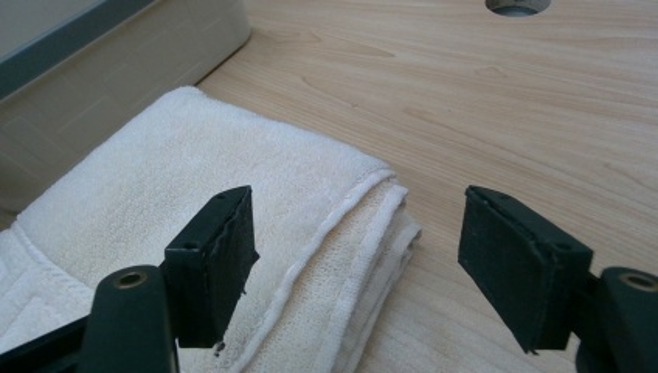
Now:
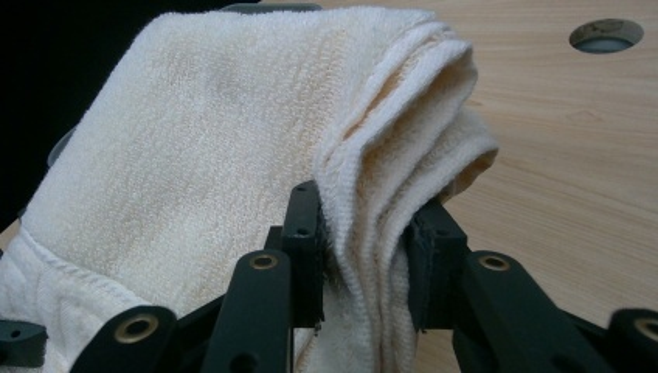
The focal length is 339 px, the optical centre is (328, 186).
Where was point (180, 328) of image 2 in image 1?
on the gripper
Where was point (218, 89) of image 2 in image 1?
moved
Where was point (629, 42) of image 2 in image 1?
[536, 11]
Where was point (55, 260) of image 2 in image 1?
moved
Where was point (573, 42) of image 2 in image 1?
[489, 6]
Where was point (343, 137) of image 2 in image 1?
moved
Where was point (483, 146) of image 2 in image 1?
moved
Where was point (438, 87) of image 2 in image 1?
moved
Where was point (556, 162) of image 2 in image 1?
[460, 114]
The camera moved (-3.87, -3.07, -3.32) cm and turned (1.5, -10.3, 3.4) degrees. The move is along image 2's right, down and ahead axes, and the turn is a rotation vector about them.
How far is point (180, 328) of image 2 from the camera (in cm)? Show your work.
Match in image 1: it moves with the camera, so can't triangulate
Depth ≈ 5.8 cm
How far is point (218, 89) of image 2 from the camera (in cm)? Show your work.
Match in image 1: it moved, so can't triangulate
Depth ≈ 10.1 cm
